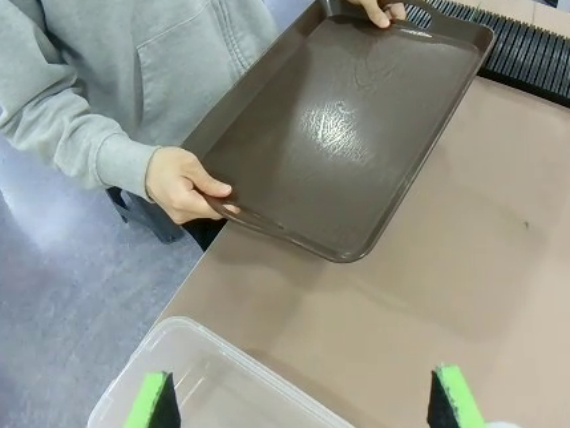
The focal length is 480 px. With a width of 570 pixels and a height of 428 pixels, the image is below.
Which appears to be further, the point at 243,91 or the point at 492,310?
the point at 243,91

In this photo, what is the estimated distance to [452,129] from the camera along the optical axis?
747mm

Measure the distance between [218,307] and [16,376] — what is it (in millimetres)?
1392

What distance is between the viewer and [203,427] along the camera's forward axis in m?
0.585

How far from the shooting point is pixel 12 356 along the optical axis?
1623 mm

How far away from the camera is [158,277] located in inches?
65.76

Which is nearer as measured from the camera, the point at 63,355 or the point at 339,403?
the point at 339,403

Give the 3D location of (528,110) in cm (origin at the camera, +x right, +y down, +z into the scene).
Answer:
(41.4, -18.0, 73.9)

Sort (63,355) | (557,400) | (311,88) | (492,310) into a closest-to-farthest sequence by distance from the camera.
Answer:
(557,400) → (492,310) → (311,88) → (63,355)

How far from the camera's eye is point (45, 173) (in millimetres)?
2072

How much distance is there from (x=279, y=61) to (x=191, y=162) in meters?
0.234

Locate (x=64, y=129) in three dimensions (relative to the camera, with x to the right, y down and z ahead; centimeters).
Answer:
(-28.0, -10.9, 56.2)

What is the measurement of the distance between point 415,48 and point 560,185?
0.308 metres

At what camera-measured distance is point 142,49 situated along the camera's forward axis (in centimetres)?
60.9

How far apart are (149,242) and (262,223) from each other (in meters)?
1.312

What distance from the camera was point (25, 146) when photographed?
0.578 metres

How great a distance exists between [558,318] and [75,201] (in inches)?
74.22

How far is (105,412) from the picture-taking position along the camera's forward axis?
20.58 inches

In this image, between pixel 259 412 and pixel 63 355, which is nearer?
pixel 259 412

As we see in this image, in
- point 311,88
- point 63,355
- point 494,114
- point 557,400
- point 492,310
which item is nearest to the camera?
point 557,400

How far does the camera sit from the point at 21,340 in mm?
1651

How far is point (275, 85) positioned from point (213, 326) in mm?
349

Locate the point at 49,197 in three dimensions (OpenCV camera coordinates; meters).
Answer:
(-1.058, -0.082, 1.992)
